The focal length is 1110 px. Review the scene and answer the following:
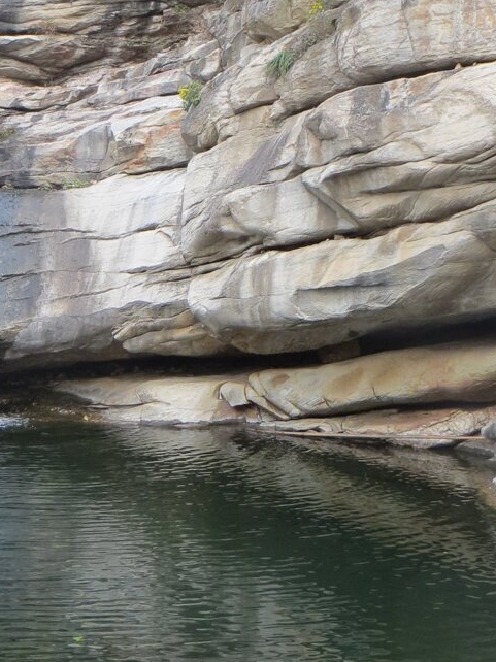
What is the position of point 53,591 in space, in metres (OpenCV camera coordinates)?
(-1.42, 1.86, 8.30)

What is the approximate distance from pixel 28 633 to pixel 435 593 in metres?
2.91

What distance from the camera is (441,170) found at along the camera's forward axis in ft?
37.3

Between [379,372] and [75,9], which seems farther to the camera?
[75,9]

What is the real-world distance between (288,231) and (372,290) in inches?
54.2

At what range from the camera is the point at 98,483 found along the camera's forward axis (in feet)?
37.8

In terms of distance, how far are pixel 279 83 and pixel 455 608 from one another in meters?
7.50

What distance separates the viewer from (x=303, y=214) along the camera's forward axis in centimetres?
1292

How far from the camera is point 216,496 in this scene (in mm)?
11098

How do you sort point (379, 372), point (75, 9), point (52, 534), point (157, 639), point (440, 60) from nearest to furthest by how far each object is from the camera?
point (157, 639) < point (52, 534) < point (440, 60) < point (379, 372) < point (75, 9)

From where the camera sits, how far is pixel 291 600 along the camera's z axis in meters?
8.25

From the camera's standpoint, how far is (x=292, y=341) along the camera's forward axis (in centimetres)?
1381

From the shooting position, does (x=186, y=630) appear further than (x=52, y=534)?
No

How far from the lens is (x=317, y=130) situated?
40.8ft

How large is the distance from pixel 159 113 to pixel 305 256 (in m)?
4.21

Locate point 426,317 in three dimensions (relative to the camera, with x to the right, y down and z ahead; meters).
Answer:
(1.99, -0.18, 12.62)

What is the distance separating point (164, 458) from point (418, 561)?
14.5ft

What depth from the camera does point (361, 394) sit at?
13.8 m

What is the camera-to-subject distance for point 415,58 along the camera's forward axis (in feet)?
38.2

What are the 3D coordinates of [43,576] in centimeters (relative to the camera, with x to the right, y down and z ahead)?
(-155, 183, 861)

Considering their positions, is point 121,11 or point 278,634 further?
point 121,11

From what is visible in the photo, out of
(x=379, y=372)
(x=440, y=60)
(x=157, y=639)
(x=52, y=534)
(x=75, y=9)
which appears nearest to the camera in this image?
(x=157, y=639)

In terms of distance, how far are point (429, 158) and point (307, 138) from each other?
1.90 metres
